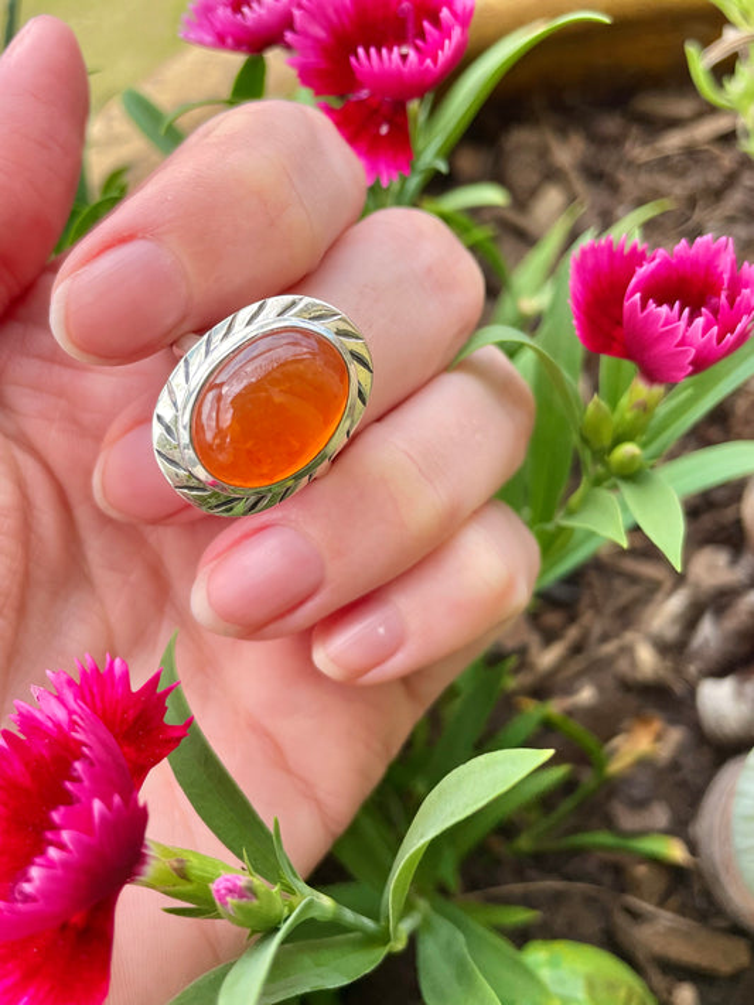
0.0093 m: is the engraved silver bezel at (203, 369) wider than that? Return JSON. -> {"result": true}
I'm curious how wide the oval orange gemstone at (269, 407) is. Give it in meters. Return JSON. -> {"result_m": 0.015}
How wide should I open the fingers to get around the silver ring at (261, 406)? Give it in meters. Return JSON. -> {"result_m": 0.020}
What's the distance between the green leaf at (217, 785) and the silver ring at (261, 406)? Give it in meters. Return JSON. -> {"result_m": 0.045}
